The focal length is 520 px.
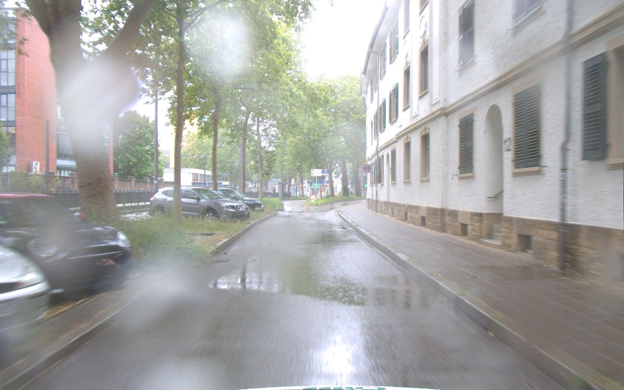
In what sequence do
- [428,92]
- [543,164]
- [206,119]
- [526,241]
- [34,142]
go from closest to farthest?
1. [543,164]
2. [526,241]
3. [428,92]
4. [206,119]
5. [34,142]

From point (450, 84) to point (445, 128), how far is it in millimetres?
1296

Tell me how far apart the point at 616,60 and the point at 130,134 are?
242 feet

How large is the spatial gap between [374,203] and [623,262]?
92.6 ft

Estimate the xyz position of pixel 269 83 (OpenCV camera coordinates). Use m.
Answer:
(-2.64, -5.71, 28.85)

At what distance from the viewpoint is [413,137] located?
2121cm

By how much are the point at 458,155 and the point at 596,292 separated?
891cm

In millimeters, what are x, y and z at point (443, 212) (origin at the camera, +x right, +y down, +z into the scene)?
(4020, 615, 16692)

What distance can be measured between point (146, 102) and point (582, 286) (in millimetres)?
25665

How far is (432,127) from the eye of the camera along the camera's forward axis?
18.2m

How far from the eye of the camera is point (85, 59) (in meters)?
11.6

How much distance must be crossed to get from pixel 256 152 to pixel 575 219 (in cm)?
3955

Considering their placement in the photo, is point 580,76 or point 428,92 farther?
point 428,92

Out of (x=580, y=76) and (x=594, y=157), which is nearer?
(x=594, y=157)

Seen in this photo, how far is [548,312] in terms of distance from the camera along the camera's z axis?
6.29m

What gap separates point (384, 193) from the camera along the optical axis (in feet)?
98.9

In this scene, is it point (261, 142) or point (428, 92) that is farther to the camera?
point (261, 142)

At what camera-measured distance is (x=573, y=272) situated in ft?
28.5

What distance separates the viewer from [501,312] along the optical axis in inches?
252

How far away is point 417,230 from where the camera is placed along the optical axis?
59.5 ft

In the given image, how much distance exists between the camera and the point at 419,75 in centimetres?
2006

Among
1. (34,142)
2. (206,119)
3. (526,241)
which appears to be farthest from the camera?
(34,142)

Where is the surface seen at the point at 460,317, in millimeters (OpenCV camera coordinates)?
(1853, 1552, 6785)
